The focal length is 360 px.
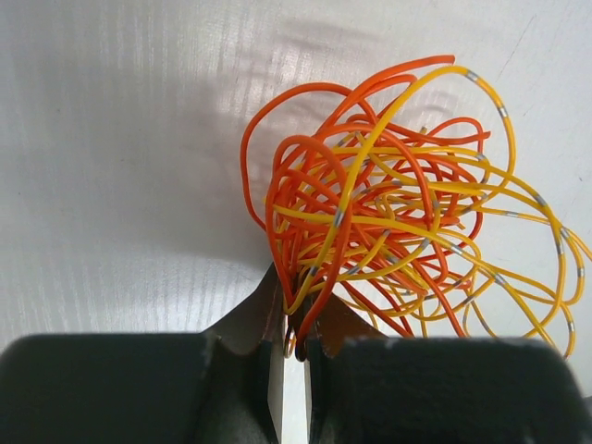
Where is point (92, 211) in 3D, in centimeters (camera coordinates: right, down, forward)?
(-6.4, -0.8, 11.8)

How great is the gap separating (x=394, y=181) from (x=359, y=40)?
48mm

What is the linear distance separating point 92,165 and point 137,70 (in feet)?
0.105

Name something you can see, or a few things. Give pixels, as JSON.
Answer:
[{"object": "cables", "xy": [398, 222]}]

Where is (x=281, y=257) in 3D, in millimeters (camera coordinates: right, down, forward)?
(-2, 7, 115)

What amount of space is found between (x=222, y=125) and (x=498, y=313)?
7.84 inches

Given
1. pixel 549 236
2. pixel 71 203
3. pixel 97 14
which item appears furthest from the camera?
pixel 549 236

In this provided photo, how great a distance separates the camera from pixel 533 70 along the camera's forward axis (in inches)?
5.51

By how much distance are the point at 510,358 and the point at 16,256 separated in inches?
5.44

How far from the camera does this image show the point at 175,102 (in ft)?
0.357

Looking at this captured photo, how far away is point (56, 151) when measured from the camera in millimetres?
106

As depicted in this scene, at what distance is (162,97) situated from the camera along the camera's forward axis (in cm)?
10.7

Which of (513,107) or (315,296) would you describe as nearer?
(315,296)

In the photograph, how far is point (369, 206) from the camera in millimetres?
123

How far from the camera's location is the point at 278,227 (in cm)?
11.8

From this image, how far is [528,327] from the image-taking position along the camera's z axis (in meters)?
0.236

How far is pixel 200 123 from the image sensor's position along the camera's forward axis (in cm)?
11.4

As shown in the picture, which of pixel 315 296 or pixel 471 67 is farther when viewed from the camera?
pixel 471 67
